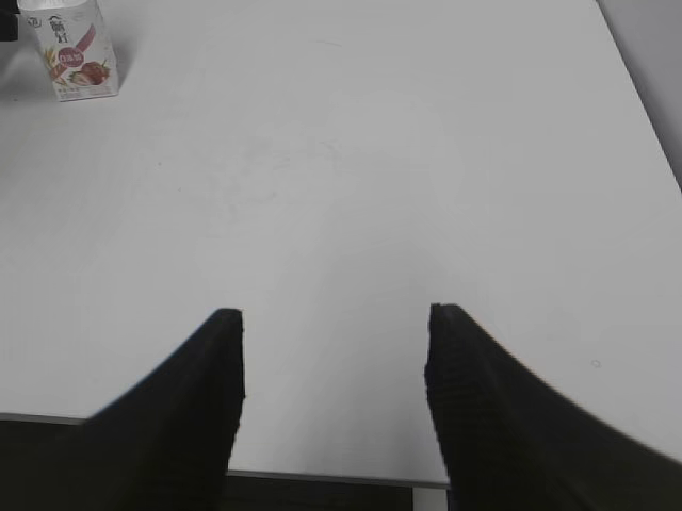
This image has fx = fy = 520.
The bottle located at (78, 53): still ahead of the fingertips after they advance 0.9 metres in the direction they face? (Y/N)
N
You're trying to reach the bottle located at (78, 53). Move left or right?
left
